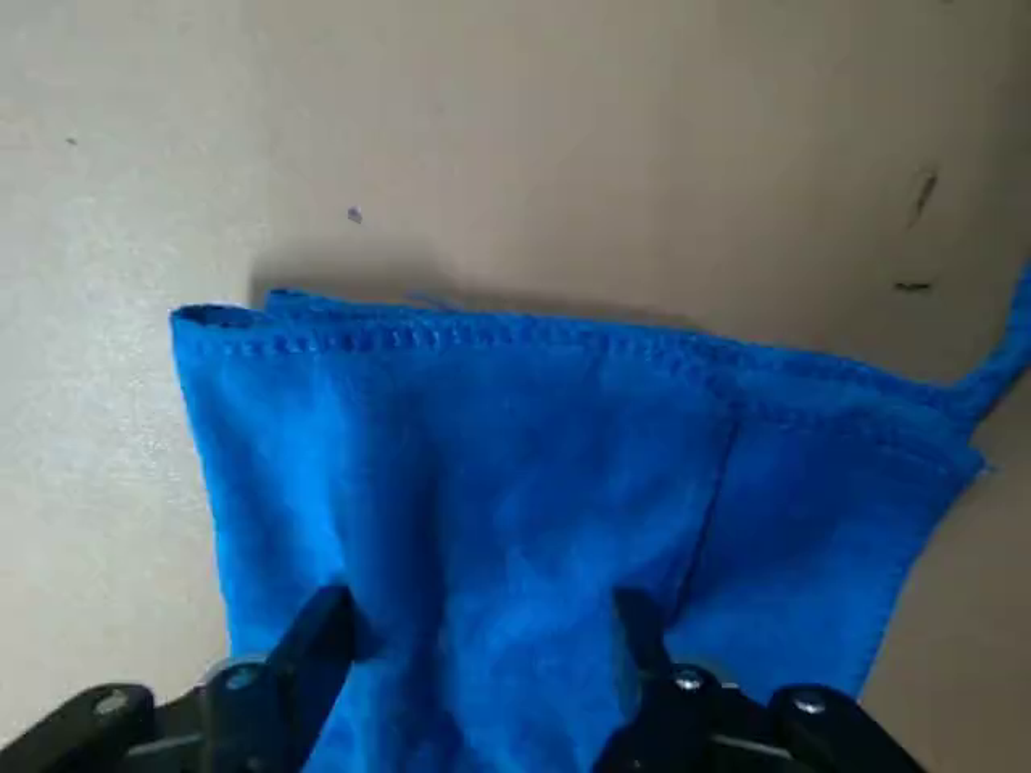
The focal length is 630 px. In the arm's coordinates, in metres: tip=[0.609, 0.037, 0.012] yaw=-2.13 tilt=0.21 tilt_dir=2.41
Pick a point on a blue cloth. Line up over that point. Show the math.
Blue cloth: at (488, 471)
Where the gripper would land: (483, 607)
Gap right in the image ~ 0.003 m
Gap up in the image ~ 0.039 m
Image right, in the arm's axes = (cos(yaw), sin(yaw)) = (cos(-2.13), sin(-2.13)) = (-0.531, -0.848)
Image up, in the arm's axes = (-sin(yaw), cos(yaw)) = (0.848, -0.531)
Move = gap right * image right + gap up * image up = 0.003 * (-0.531, -0.848) + 0.039 * (0.848, -0.531) = (0.031, -0.023) m
Goal = tip + move = (0.609, 0.037) + (0.031, -0.023) = (0.640, 0.014) m
Distance to move = sqrt(0.031**2 + (-0.023)**2) = 0.039 m
Lined up before moving (within 0.02 m)? 0.039 >= 0.02, so no
